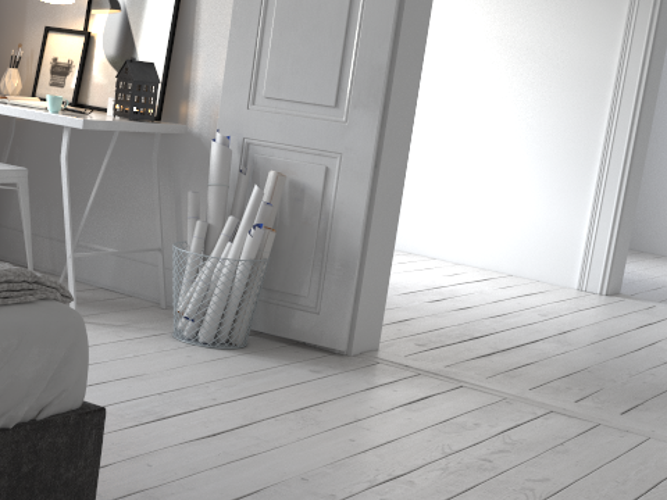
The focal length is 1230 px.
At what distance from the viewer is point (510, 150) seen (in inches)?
302

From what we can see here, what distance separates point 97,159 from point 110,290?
0.59m

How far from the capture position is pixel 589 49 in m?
7.41

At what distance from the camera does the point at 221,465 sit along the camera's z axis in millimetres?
3262

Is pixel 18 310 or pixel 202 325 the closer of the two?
pixel 18 310

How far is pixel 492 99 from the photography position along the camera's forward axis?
7725mm

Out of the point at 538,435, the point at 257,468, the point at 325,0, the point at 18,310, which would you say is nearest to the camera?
the point at 18,310

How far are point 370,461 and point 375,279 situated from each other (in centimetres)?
144

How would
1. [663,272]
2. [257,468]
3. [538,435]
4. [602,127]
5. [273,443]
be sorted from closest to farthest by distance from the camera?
[257,468], [273,443], [538,435], [602,127], [663,272]

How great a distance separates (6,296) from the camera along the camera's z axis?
2376 millimetres

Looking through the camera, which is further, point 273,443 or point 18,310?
point 273,443

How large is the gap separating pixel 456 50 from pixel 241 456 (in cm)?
491

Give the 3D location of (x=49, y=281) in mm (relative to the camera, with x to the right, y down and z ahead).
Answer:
(-584, 64, 2493)

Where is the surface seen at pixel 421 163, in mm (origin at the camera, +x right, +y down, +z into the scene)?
(557, -554, 7984)

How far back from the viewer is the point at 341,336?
15.6 ft

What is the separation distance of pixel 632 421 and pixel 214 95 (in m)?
2.08

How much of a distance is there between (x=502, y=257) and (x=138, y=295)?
3064 mm

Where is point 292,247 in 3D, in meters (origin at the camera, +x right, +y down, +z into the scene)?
(-0.16, -0.01, 4.81)

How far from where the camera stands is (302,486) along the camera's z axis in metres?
3.20

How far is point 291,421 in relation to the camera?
3.79 m

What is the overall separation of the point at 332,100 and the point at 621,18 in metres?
3.18

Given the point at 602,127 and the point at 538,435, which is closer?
the point at 538,435

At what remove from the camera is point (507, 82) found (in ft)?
25.2
